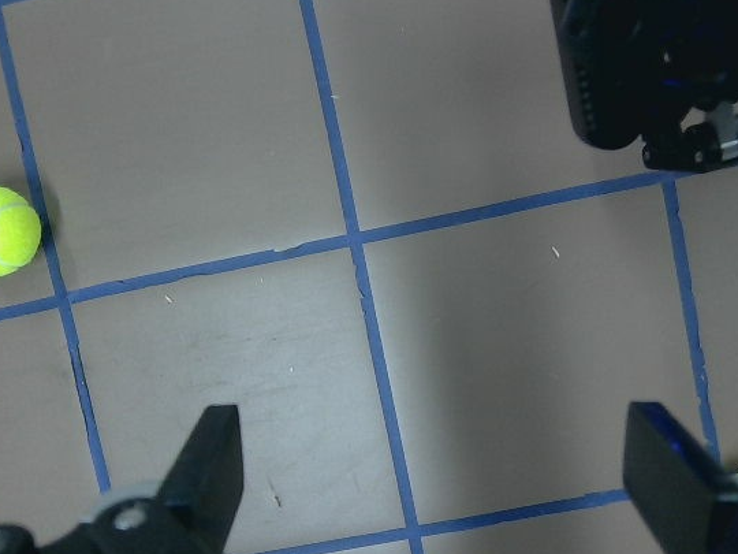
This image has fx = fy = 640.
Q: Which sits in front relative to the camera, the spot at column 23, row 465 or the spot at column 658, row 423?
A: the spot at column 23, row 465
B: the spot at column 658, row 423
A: B
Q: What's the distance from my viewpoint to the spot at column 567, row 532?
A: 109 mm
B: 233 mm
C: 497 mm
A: C
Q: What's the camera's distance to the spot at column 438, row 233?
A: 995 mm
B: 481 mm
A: B
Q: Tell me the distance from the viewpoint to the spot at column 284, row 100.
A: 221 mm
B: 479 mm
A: B
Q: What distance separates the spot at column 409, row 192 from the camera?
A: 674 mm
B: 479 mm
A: B
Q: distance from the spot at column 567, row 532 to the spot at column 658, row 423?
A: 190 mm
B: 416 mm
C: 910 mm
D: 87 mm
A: B
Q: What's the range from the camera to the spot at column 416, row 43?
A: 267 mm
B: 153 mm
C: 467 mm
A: C
